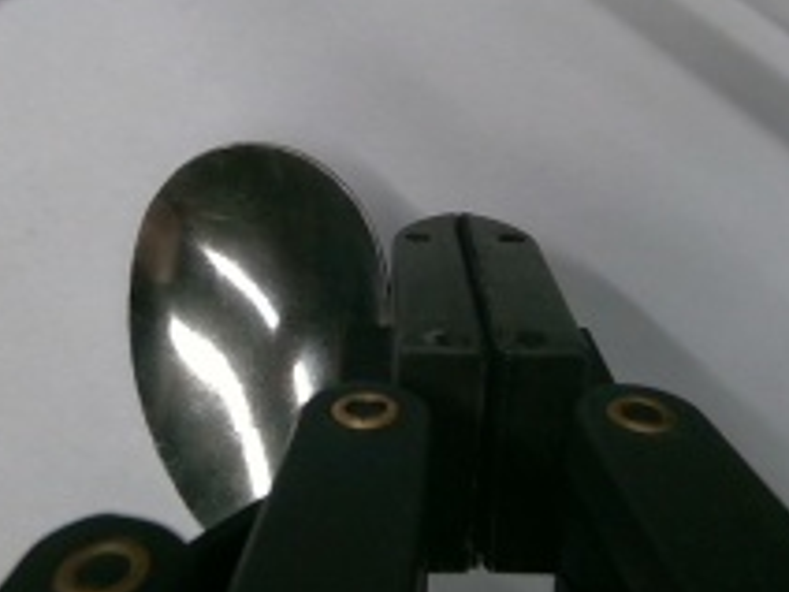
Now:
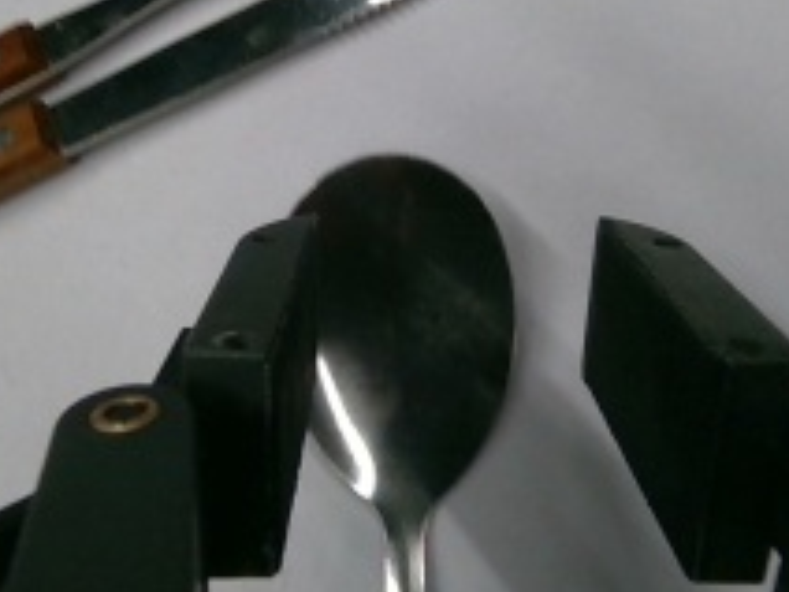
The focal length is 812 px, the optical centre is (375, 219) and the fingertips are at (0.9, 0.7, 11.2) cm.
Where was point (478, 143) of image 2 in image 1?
[148, 110]
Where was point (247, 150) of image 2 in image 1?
out of view
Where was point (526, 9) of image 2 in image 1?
out of view
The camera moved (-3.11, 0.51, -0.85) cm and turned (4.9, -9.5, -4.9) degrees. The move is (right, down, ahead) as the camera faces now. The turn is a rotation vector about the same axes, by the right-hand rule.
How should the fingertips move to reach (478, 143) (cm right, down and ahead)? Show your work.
Match in image 1: (148, 110)
Lens distortion: small
Corrected for the turn = (148, 110) rotated by (-4.9, 9.5, 4.9) degrees = (296, 170)
Disparity in x = 296 - 478 = -182 px
Pixels from centre = 296 - 375 = -79 px
Depth = (focal length * move right - pixels from centre * move ahead) / disparity = (812 * (-3.11) - (-79) * (-0.85)) / (-182) = (-2525.32 - 67.15) / (-182) = -2592.47 / (-182) = 14.2 cm
Right of the camera = (x - centre x) * depth / focal length = (478 - 375) * 14.2 / 812 = 1.8 cm
Down from the camera = (y - centre y) * depth / focal length = (143 - 219) * 14.2 / 812 = -1.3 cm
From the fingertips = (right, down, depth) - fingertips = (1.8, -1.3, 14.2) - (0.9, 0.7, 11.2) = (0.9, -2.0, 3.0) cm
Would closing now pinch that exact spot? no
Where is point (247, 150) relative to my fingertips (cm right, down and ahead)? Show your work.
Match in image 1: out of view, so can't triangulate
Depth: about 14.8 cm
Right of the camera = (x - centre x) * depth / focal length = (247 - 375) * 14.8 / 812 = -2.3 cm
Down from the camera = (y - centre y) * depth / focal length = (150 - 219) * 14.8 / 812 = -1.3 cm
From the fingertips = (right, down, depth) - fingertips = (-2.3, -1.3, 14.8) - (0.9, 0.7, 11.2) = (-3.2, -2.0, 3.6) cm
Would closing now pinch that exact spot? no
